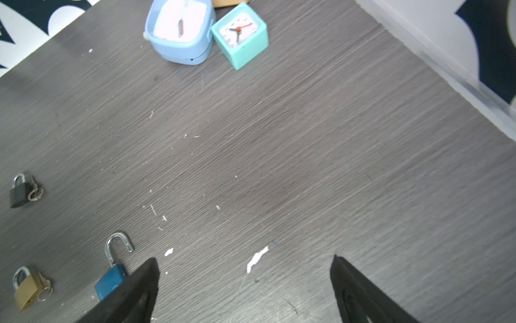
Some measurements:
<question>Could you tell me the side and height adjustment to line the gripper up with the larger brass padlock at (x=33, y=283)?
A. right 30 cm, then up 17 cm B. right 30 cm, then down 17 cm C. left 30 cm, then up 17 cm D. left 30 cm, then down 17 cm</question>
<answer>D. left 30 cm, then down 17 cm</answer>
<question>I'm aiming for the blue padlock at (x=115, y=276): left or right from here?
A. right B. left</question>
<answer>B. left</answer>
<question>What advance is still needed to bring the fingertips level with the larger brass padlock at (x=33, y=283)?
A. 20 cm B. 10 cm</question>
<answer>B. 10 cm</answer>
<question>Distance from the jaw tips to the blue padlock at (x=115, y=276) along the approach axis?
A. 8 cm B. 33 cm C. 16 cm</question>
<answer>A. 8 cm</answer>
